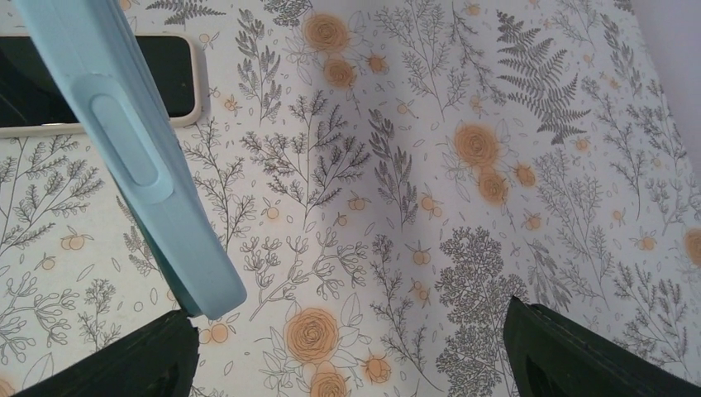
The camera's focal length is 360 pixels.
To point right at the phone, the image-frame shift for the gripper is up.
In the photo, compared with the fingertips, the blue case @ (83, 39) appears higher.
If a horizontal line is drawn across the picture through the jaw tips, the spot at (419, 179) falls above it.
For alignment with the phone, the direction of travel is left.
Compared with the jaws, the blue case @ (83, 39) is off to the left.
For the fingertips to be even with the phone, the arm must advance 17 cm.
